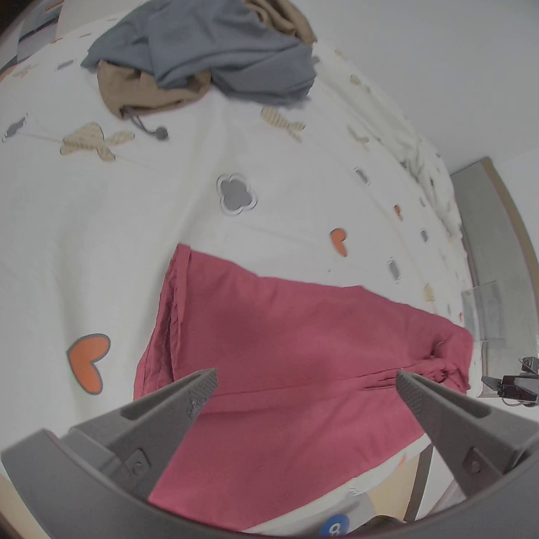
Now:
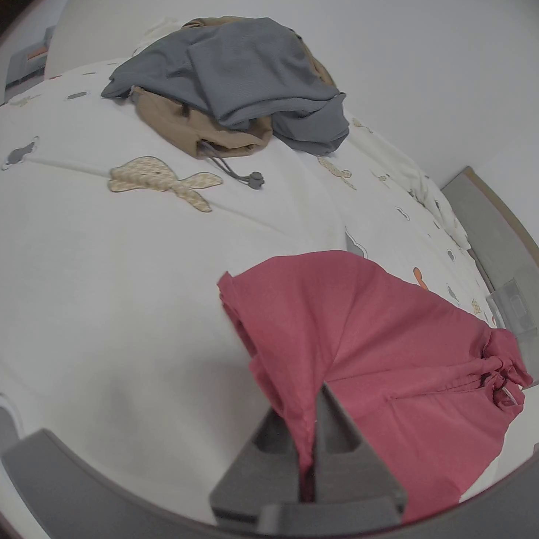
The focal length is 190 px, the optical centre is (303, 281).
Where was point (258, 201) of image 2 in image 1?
[156, 150]
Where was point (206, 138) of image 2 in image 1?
[128, 104]
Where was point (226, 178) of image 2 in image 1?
[138, 134]
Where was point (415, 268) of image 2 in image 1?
[337, 229]
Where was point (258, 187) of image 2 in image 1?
[163, 139]
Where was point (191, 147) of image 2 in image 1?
[117, 112]
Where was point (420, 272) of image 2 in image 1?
[344, 235]
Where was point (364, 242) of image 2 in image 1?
[262, 190]
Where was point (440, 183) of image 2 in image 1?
[452, 166]
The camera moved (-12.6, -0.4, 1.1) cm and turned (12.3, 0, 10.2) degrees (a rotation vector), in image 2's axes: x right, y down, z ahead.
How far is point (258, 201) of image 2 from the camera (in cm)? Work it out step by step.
Match in image 1: (156, 150)
Lens distortion: too large to triangulate
Depth ≈ 14.3 cm
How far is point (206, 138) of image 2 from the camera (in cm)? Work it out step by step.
Match in image 1: (128, 104)
Lens distortion: too large to triangulate
Depth ≈ 12.3 cm
